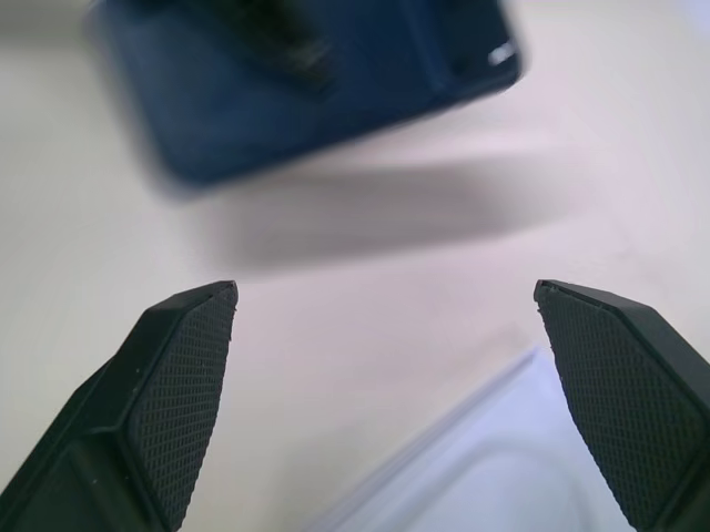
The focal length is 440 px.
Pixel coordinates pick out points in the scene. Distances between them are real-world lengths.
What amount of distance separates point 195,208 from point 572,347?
0.149 m

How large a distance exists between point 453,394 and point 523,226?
4.37 inches

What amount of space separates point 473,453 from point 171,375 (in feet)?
0.398

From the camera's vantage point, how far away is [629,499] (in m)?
0.068

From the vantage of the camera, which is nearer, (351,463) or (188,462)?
(188,462)

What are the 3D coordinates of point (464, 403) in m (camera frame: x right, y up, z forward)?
(0.043, -0.052, 0.164)

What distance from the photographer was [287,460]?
13.2cm

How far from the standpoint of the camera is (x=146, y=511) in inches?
2.39

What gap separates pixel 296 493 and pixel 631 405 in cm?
9.5

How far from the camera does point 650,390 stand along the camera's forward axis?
0.215ft

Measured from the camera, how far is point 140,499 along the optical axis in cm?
6.0

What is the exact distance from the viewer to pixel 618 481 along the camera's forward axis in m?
0.070

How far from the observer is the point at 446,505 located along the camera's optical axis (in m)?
0.141

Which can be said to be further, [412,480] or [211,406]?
[412,480]

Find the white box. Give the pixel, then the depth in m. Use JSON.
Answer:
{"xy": [488, 477], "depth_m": 0.148}

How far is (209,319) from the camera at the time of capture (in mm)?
84

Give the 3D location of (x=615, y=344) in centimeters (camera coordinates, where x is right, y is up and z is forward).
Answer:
(4.5, -1.3, 7.3)

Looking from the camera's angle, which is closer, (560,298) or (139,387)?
(139,387)
